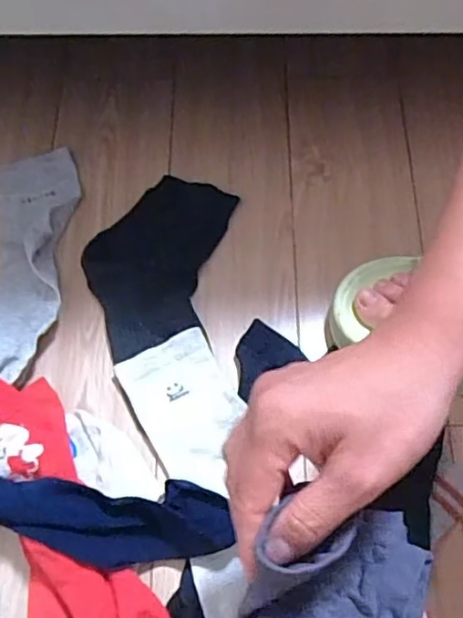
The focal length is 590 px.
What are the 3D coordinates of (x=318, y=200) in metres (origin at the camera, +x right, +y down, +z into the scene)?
(0.086, -0.106, 0.599)

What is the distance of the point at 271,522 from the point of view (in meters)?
0.268

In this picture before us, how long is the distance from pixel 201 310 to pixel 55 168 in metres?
0.217

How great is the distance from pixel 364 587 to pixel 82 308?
0.351 metres

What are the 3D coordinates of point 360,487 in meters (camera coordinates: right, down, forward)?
(0.055, 0.076, 0.248)

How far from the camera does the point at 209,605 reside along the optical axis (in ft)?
1.388

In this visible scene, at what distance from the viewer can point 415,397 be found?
0.837ft

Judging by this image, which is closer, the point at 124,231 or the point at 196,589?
the point at 196,589

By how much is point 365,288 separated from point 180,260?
0.577 ft

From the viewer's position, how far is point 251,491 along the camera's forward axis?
0.266m

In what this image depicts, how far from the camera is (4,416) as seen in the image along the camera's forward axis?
1.546 ft

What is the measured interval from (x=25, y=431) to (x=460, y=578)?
0.358m

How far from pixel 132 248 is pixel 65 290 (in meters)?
0.074

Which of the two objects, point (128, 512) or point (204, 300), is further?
point (204, 300)

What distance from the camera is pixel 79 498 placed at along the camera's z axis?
41.9 cm

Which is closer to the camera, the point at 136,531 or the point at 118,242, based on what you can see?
the point at 136,531

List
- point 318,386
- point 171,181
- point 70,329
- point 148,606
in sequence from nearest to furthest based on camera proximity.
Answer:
point 318,386 < point 148,606 < point 70,329 < point 171,181

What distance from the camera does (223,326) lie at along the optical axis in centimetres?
54.4

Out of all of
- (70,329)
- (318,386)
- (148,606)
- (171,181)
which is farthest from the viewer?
(171,181)

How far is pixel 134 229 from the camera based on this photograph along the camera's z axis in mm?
576

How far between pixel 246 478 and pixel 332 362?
67 mm

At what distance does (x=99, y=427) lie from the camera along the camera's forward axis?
0.482 metres

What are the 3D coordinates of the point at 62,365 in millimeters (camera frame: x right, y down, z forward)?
(-149, 50, 522)
